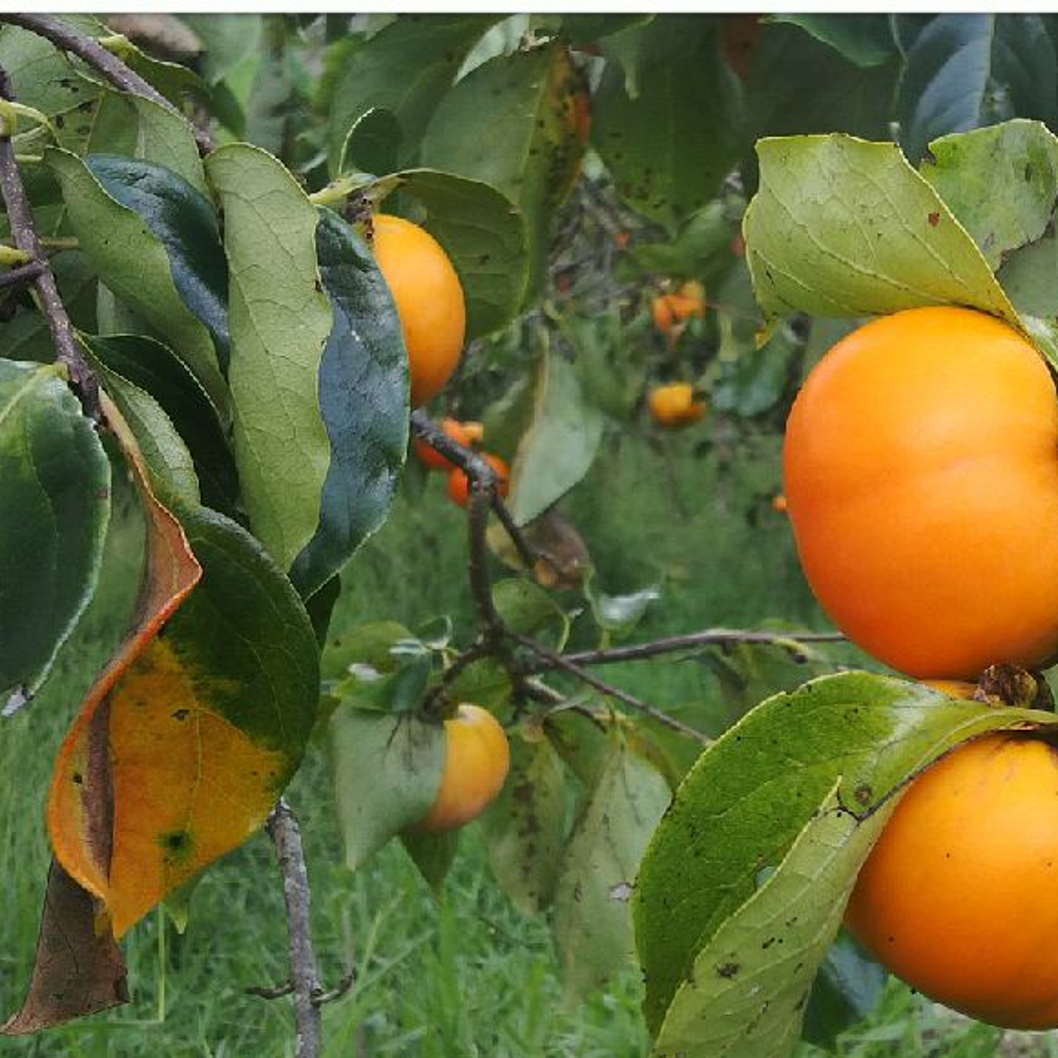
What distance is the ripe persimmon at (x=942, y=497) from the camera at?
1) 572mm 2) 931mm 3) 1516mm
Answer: 1
